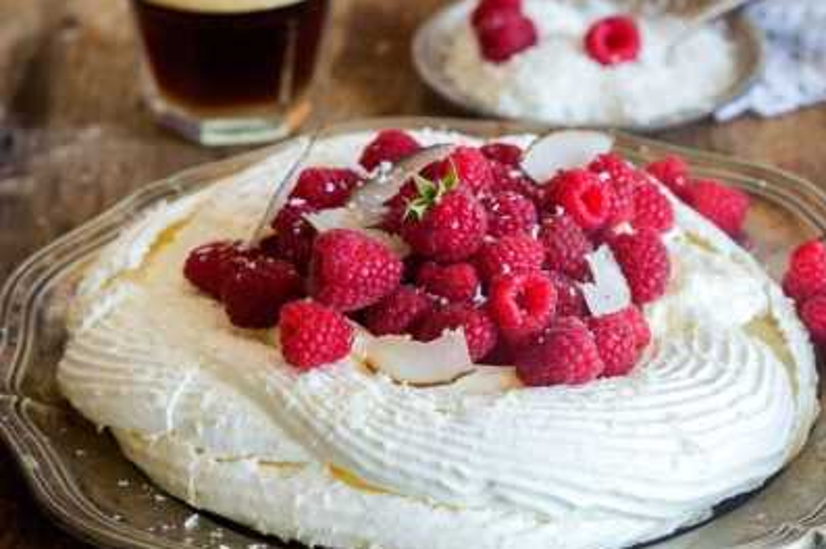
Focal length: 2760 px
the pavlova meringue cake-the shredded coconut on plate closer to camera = the pavlova meringue cake
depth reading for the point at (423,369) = 67 centimeters
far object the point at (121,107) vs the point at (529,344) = the point at (121,107)
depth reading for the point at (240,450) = 67 centimeters
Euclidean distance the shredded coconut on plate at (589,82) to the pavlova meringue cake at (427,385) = 20 centimeters
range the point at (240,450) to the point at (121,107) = 23 centimeters
